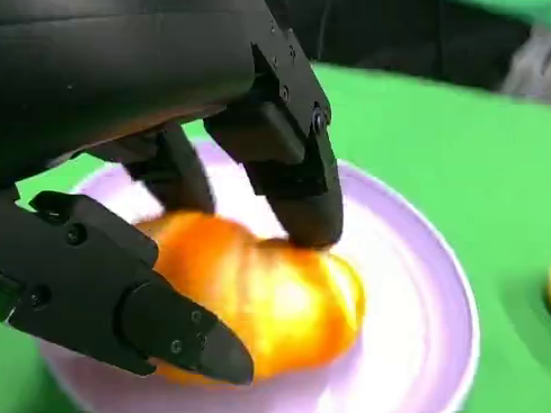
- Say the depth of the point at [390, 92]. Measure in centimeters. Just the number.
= 45.9
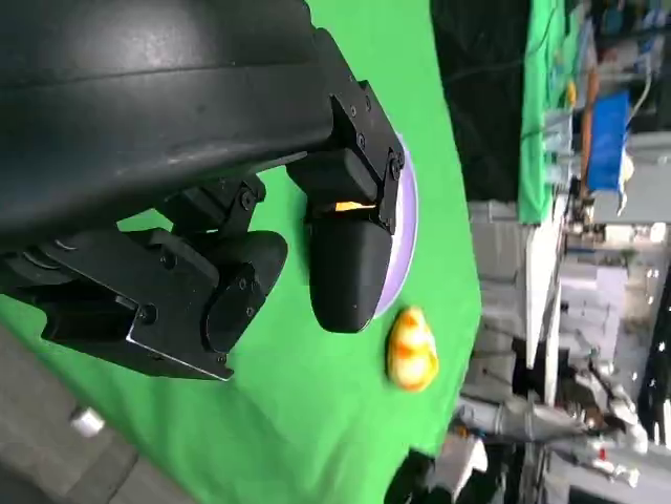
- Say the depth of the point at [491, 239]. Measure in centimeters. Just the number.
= 124.4
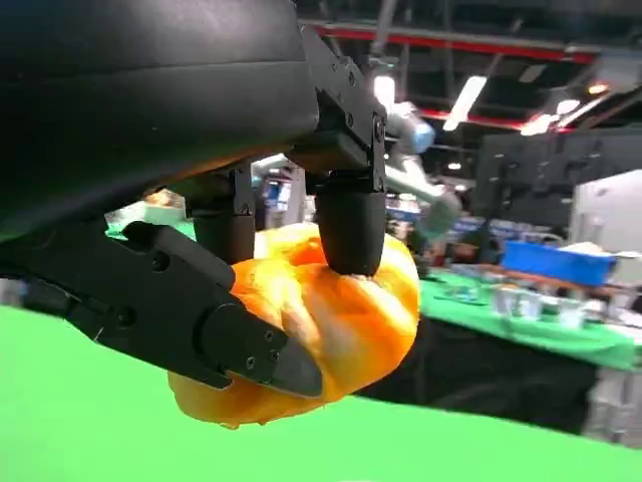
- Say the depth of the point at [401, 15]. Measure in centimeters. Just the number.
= 306.4
